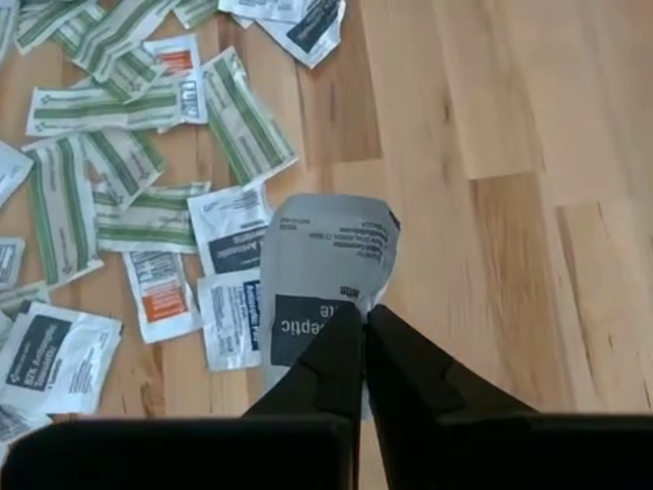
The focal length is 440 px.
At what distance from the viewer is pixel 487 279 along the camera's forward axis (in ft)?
0.77

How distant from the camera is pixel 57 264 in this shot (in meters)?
0.24

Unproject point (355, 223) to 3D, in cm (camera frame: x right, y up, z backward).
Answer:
(0.7, 0.5, -11.1)

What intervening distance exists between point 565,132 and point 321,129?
0.449ft

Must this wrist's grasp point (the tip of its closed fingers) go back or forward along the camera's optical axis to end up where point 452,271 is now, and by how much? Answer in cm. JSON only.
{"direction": "forward", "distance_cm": 12.7}

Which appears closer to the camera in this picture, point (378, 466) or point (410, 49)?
point (378, 466)

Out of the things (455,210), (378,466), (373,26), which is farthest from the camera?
(373,26)

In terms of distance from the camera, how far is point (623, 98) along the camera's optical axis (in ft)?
0.82

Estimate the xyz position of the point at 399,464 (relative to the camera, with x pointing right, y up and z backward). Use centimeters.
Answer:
(1.2, -3.7, -7.3)

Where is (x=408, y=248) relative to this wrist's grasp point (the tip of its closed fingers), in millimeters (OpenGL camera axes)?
(34, 17, -130)

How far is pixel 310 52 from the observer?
0.26 meters

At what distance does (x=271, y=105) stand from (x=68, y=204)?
12.9 cm

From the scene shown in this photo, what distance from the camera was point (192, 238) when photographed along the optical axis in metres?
0.24

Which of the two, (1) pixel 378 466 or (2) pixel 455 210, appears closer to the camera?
(1) pixel 378 466

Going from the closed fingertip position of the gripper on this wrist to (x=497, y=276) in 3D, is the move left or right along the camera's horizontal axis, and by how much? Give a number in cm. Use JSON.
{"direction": "right", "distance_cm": 8.0}

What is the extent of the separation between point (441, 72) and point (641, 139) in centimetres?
11.7

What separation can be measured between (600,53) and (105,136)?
0.29 meters

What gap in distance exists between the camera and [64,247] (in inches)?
9.63

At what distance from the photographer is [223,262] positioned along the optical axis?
23.7 centimetres

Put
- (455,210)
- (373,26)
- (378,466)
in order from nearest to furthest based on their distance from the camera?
(378,466) < (455,210) < (373,26)

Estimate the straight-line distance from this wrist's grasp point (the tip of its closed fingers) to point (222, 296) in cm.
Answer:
14.0

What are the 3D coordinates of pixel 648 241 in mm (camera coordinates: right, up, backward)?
(171, 2, -234)

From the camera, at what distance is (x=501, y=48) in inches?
10.15

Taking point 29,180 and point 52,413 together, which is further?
point 29,180

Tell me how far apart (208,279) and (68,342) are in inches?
3.18

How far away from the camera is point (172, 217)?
0.24m

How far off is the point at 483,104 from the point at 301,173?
111mm
